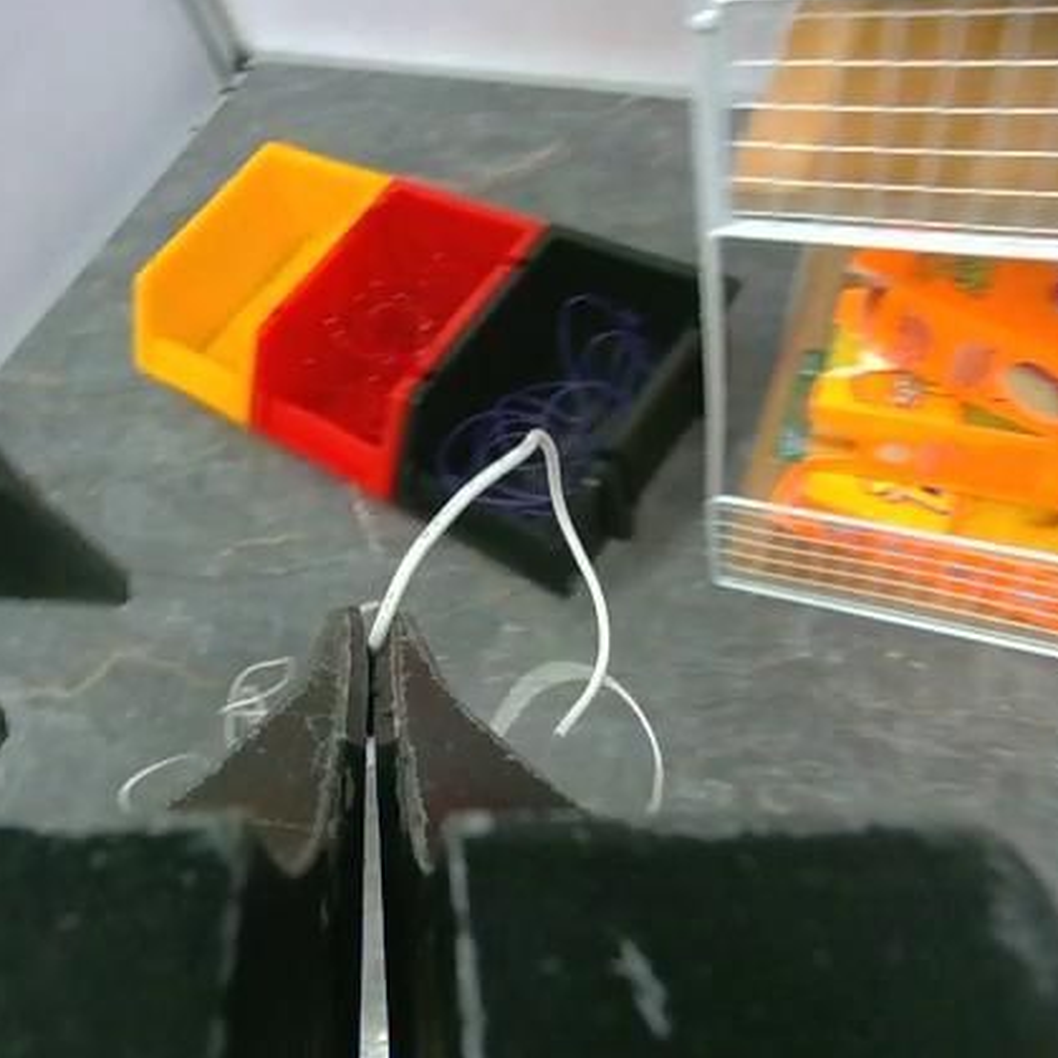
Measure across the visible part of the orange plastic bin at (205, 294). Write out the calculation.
Actual size ≈ 18.4 cm
Edges: (171, 384), (308, 151)
Size in pixels = √((308 - 171)² + (384 - 151)²) = 270 px
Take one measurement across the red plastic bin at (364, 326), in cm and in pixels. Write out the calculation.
Actual size ≈ 18.1 cm
Edges: (303, 454), (450, 195)
Size in pixels = √((450 - 303)² + (454 - 195)²) = 298 px
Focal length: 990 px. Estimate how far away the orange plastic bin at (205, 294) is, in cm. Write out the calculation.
Depth = focal length · actual size / size in pixels = 990 · 18.4 / 270 = 67.5 cm
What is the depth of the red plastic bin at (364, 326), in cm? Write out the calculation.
Depth = focal length · actual size / size in pixels = 990 · 18.1 / 298 = 60.1 cm
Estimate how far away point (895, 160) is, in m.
0.283
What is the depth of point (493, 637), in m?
0.523
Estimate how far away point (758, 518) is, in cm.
45.2
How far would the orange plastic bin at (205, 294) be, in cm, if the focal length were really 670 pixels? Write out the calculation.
Depth = focal length · actual size / size in pixels = 670 · 18.4 / 270 = 45.7 cm
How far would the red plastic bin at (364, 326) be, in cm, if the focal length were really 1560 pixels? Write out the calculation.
Depth = focal length · actual size / size in pixels = 1560 · 18.1 / 298 = 94.8 cm
